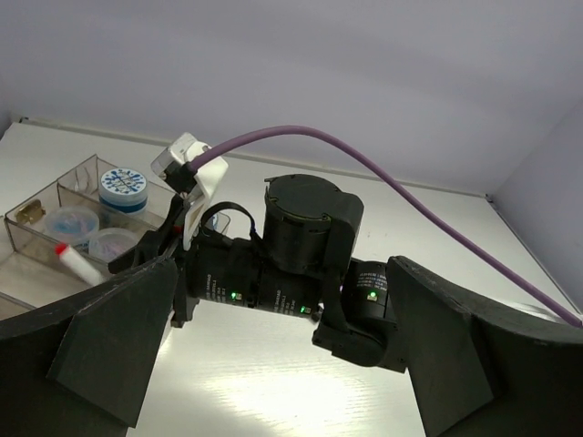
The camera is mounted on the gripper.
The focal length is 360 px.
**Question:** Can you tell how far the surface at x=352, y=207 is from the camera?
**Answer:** 255 mm

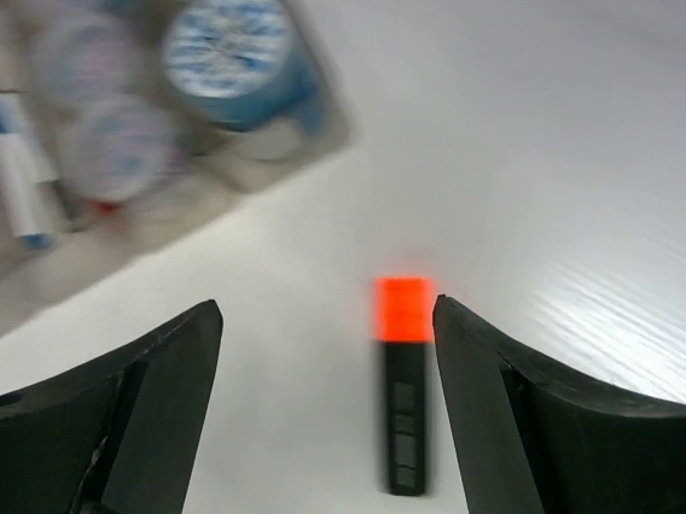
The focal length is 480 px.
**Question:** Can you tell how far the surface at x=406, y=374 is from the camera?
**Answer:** 232 mm

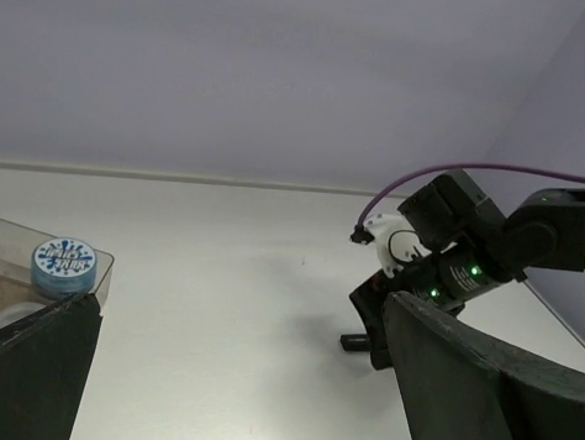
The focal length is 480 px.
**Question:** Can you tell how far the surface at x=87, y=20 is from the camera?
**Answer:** 627 mm

